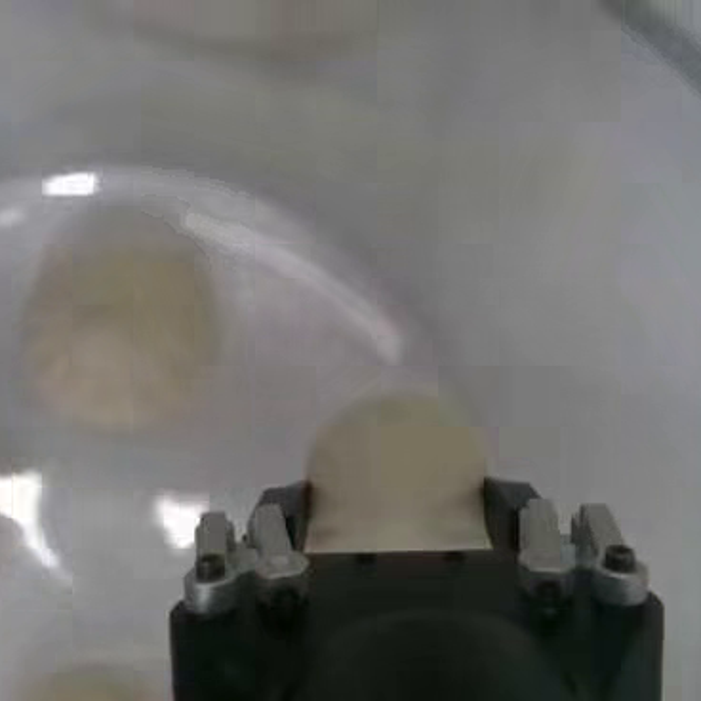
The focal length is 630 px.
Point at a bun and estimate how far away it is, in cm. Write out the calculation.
Location: (397, 471)
Endpoints: (307, 472), (484, 472)
Span in the image = 484 - 307 = 177 px
Physical span ≈ 6.6 cm
Distance = focal length · physical span / span in the image = 630 · 6.6 / 177 = 23.5 cm
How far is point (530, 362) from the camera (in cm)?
34.6
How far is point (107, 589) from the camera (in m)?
0.288
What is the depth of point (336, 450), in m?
0.235
